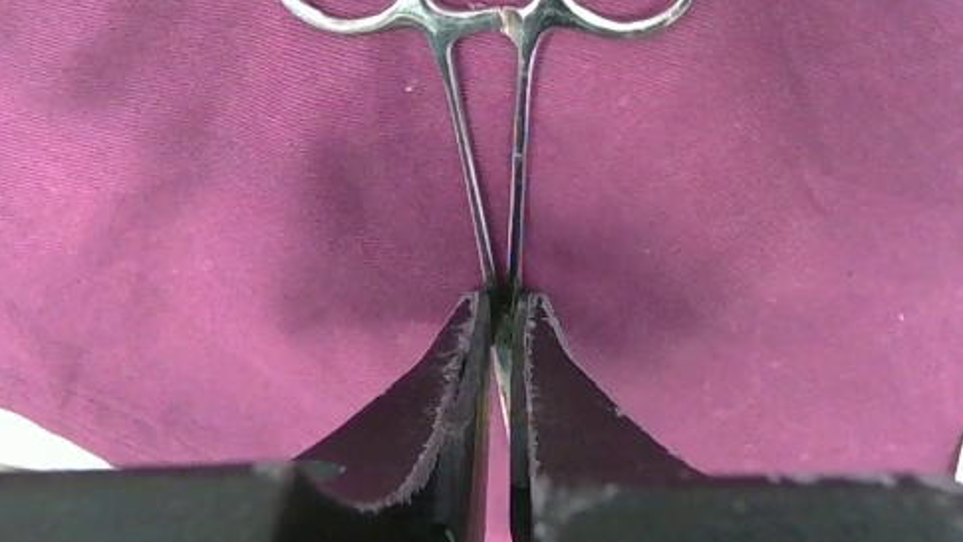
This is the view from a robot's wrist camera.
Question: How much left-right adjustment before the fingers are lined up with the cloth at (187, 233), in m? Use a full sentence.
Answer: Relative to the jaws, the side-to-side position of the cloth at (187, 233) is 0.058 metres to the left.

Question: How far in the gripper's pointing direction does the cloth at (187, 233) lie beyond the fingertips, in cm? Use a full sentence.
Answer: Ignoring sideways offset, the cloth at (187, 233) is ahead of the fingertips along the gripper's axis by 0.7 centimetres.

